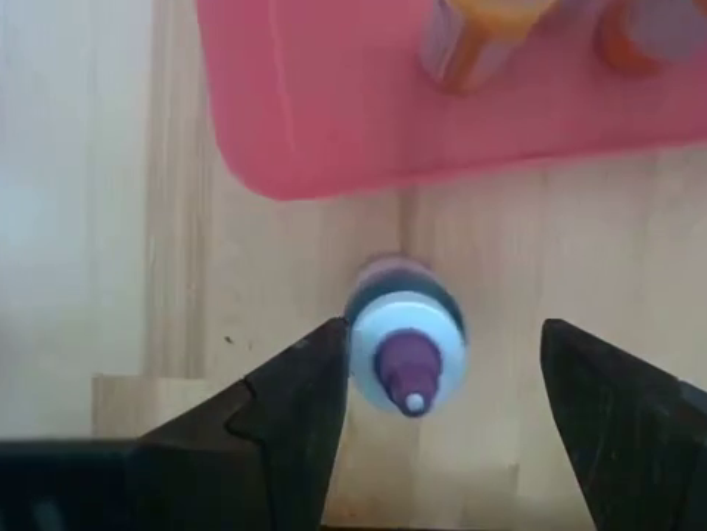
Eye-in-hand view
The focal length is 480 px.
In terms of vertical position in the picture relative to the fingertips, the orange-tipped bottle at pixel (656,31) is further up.
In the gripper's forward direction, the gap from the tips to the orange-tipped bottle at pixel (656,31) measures 3 in.
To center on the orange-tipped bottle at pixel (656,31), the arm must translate right.
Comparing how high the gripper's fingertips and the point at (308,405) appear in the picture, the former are higher.
